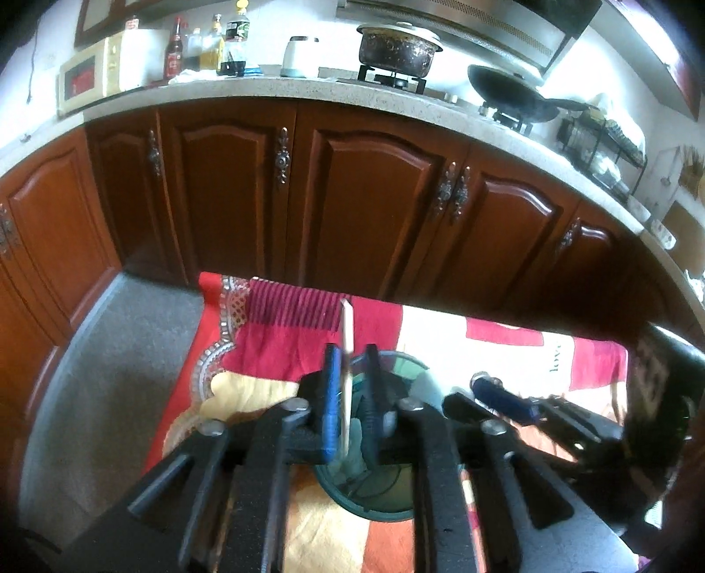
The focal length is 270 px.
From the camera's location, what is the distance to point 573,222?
0.592 m

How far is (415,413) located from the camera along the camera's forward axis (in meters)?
0.071

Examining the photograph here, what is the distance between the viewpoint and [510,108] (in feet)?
1.879

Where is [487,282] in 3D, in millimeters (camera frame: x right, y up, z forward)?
(447, 21, 790)

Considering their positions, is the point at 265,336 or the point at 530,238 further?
the point at 530,238

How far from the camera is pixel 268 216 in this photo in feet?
2.321

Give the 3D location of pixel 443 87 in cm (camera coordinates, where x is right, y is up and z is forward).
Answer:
(38.2, 81.0, 82.0)

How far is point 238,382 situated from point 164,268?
84.7 centimetres

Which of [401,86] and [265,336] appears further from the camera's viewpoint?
[401,86]

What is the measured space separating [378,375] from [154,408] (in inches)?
36.07

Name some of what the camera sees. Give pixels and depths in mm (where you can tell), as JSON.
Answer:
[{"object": "stone counter", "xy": [309, 88], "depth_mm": 451}, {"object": "pot", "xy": [397, 44]}, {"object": "pale chopstick", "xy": [347, 353]}, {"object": "wok", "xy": [511, 93], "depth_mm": 521}]

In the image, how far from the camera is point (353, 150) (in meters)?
0.565

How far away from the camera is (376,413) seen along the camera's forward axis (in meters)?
0.076

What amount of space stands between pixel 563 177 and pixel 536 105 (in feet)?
0.777

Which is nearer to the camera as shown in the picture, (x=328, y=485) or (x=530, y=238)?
(x=328, y=485)

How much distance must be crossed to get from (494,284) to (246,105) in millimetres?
872

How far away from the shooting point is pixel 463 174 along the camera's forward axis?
0.569 m

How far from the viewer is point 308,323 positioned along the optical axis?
33.4 centimetres
